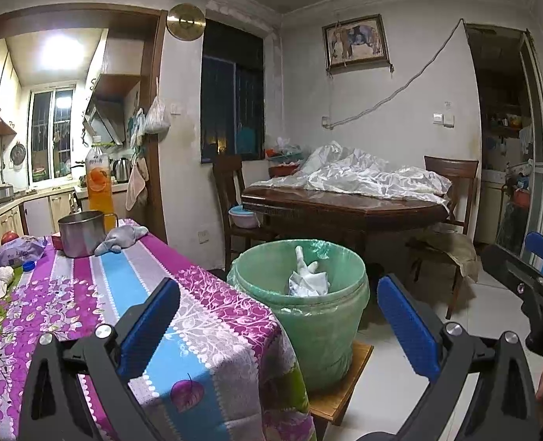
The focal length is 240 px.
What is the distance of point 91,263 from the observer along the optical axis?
411 millimetres

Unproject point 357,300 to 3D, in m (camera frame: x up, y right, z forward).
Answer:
(-0.129, 0.137, 0.353)

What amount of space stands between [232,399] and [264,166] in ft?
7.191

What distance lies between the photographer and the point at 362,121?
5.887ft

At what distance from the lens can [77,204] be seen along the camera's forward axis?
1308 mm

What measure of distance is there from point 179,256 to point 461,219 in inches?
70.47

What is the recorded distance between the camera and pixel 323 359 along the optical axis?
1.190 ft

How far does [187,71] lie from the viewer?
1.474 m

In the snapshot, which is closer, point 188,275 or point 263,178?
point 188,275

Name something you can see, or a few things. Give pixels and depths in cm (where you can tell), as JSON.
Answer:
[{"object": "purple wrapper", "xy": [19, 252]}, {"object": "white scrap", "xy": [2, 280]}, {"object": "metal pot", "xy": [81, 232], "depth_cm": 42.7}, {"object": "orange drink bottle", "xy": [99, 184], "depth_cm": 57.5}, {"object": "green lined bin", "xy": [317, 319], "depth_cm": 32.1}, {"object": "grey plush toy", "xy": [120, 238], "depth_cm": 49.6}]

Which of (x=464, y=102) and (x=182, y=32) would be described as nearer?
(x=464, y=102)

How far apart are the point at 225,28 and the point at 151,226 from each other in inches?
75.64

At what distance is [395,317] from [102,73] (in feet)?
6.803

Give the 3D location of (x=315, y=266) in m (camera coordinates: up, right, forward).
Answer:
(-0.105, 0.098, 0.530)

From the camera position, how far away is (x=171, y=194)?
159.5 cm

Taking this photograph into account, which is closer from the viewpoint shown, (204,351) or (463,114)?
(204,351)

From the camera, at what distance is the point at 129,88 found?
1.669m

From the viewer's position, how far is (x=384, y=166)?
1537mm
